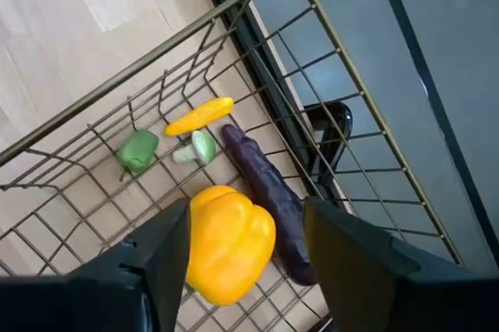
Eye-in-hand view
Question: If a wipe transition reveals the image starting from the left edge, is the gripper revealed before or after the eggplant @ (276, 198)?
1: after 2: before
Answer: 2

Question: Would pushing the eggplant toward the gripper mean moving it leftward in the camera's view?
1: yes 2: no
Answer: 1

